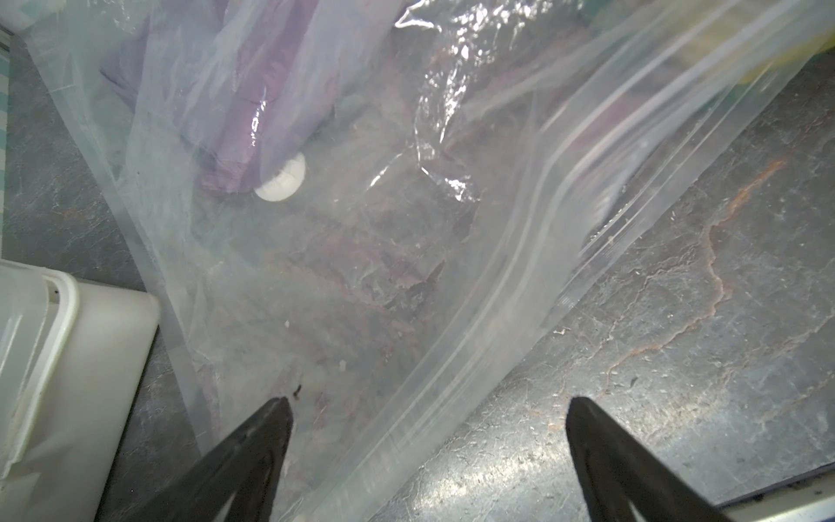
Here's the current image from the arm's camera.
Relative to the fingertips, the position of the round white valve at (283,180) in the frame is higher.
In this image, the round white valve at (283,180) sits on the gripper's left.
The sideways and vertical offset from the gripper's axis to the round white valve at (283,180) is 0.126 meters to the left and 0.023 meters up.
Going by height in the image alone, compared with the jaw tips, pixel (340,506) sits lower.
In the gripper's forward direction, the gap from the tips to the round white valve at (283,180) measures 0.206 meters.
